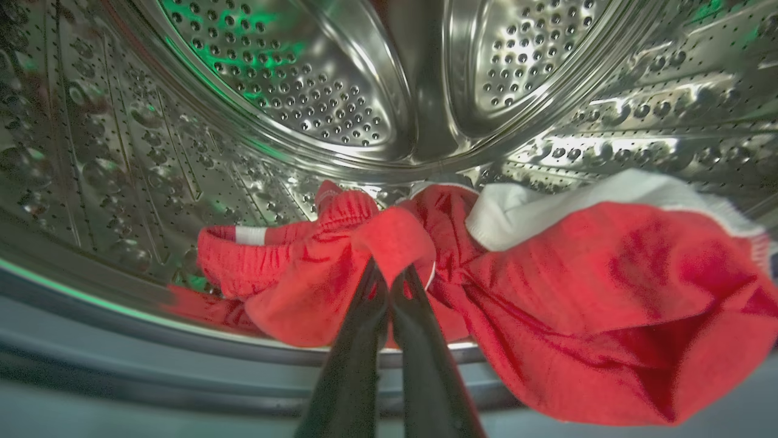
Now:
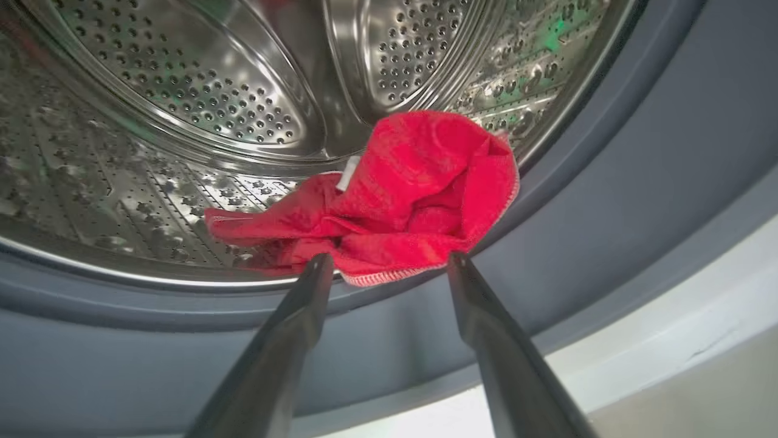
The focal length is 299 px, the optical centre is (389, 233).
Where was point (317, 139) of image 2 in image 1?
[405, 144]
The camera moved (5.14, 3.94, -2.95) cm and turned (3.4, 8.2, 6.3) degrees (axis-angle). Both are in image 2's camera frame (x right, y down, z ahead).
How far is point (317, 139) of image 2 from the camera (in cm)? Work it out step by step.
Match in image 1: (405, 144)
Lens distortion: small
Corrected for the turn = (405, 144) rotated by (-3.4, -8.2, -6.3) degrees = (353, 164)
Parallax in x = 353 - 317 = 36 px
Pixels from centre = 353 - 389 = -36 px
Depth = (focal length * move right - pixels from centre * move ahead) / parallax = (299 * 5.14 - (-36) * (-2.95)) / 36 = (1536.86 - 106.2) / 36 = 1430.66 / 36 = 39.7 cm
